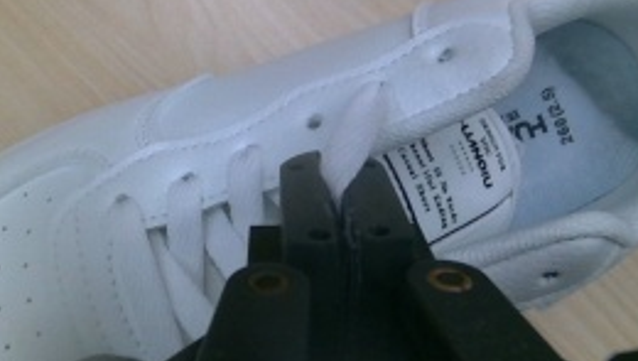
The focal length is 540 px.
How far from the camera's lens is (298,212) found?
88mm

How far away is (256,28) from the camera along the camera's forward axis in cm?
22.8

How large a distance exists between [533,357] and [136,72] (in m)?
0.203

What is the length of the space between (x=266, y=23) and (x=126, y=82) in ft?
0.214

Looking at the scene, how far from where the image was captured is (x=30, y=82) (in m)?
0.217

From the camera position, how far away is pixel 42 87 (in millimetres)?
218

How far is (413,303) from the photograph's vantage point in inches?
2.79

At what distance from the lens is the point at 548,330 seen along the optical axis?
0.786 feet

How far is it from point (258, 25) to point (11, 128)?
11.4 centimetres

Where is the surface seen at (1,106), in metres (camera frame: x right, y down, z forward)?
(-0.135, -0.031, 0.216)

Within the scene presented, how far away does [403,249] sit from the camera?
81 millimetres

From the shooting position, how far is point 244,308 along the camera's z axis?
6.6cm

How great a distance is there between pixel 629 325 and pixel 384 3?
177mm

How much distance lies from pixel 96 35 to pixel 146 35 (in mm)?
21

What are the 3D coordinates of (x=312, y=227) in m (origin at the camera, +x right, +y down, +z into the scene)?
(-0.001, 0.007, 0.084)

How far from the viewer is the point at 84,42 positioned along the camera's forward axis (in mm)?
220

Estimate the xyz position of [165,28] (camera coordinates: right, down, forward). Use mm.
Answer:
(-66, -66, 224)
